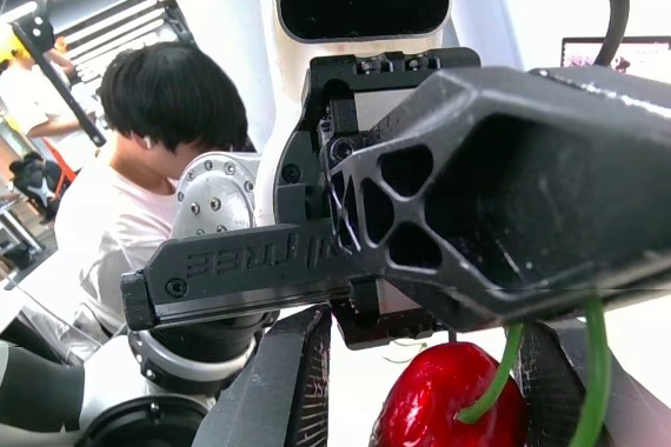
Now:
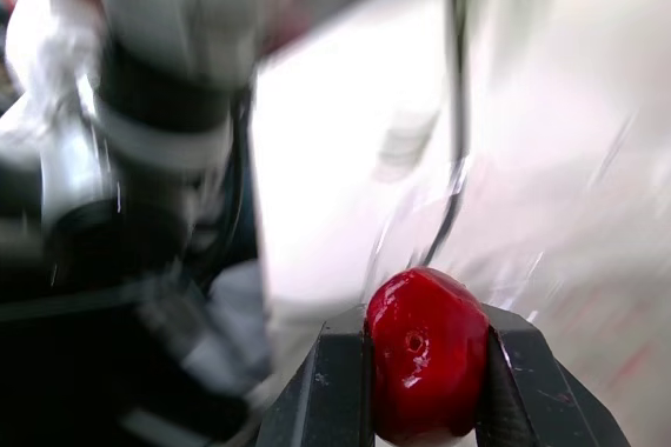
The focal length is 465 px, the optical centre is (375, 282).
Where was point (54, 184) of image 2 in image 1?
[96, 396]
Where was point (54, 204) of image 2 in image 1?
[92, 414]
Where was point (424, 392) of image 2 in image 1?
moved
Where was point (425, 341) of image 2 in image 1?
moved
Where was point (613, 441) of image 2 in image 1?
on the gripper
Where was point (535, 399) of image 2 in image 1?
on the gripper
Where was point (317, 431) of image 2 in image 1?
on the gripper
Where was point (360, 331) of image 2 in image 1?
on the gripper
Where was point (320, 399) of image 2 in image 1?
on the gripper
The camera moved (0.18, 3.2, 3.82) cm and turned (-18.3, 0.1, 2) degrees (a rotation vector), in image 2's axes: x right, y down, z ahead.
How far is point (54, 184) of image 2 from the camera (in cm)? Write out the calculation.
Same point in image 1: (96, 396)
Lens distortion: small
Corrected for the turn = (96, 396) rotated by (18.3, -0.1, -2) degrees = (104, 255)
Parallax in y = 255 − 184 = 71 px
Pixels from centre = 255 − 282 = -27 px
Depth = (focal length × move down − pixels from centre × move ahead) ÷ parallax = (465 × 3.2 − (-27) × 3.82) ÷ 71 = (1488 − (-103.14)) ÷ 71 = 1591.14 ÷ 71 = 22.4 cm
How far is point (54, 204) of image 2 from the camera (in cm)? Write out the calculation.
Same point in image 1: (92, 414)
Lens distortion: small
Corrected for the turn = (92, 414) rotated by (18.3, -0.1, -2) degrees = (104, 271)
Parallax in y = 271 − 204 = 67 px
Pixels from centre = 271 − 282 = -11 px
Depth = (focal length × move down − pixels from centre × move ahead) ÷ parallax = (465 × 3.2 − (-11) × 3.82) ÷ 67 = (1488 − (-42.02)) ÷ 67 = 1530.02 ÷ 67 = 22.8 cm
